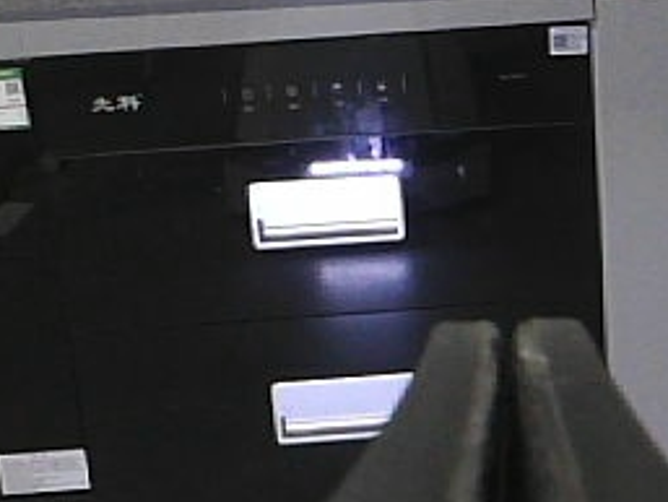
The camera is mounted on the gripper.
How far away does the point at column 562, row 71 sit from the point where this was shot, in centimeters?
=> approximately 132.3 centimeters
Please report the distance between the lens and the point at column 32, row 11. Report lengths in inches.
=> approximately 53.1 inches
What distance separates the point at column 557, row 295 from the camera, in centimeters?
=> approximately 142.6 centimeters
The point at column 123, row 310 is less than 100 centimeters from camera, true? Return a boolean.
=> false
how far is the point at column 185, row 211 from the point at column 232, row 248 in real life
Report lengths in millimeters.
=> approximately 63 millimeters
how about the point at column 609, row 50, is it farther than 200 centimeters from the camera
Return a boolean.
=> false
